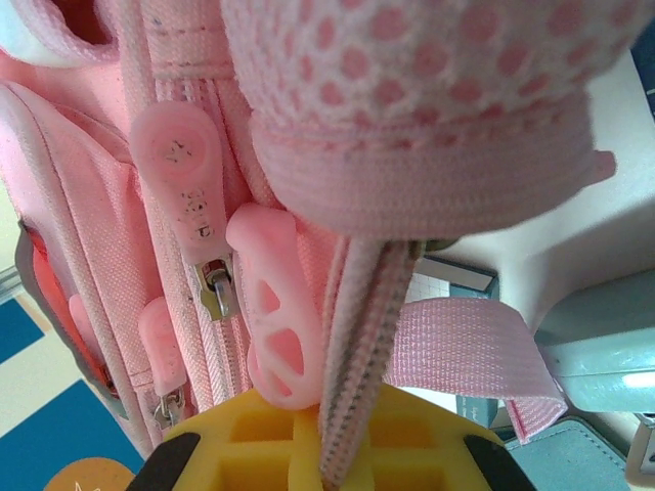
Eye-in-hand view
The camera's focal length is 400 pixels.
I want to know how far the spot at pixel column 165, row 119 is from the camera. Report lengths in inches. about 2.5 inches
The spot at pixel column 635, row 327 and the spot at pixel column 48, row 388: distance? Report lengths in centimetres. about 86.8 centimetres
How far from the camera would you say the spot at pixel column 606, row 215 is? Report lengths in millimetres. about 125 millimetres
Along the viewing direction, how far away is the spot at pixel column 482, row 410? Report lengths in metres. about 0.197 metres
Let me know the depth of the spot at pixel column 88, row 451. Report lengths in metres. about 0.686 metres
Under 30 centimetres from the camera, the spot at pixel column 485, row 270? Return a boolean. true
